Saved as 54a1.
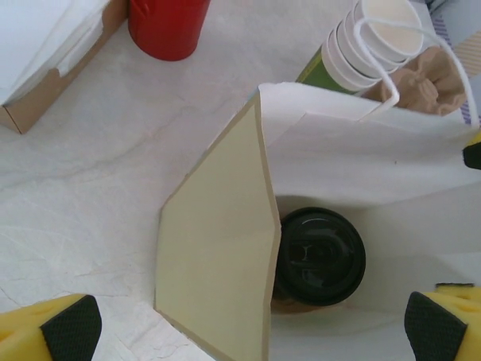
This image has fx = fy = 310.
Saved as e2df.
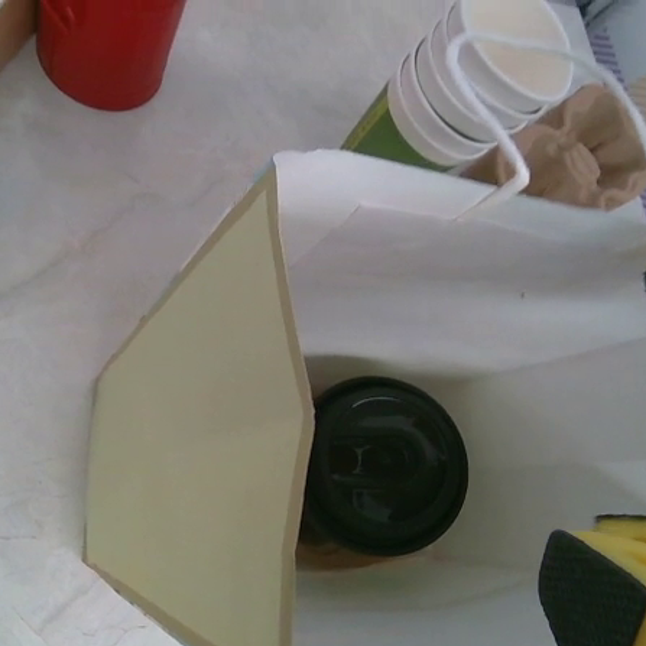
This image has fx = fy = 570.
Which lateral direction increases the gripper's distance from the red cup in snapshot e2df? right
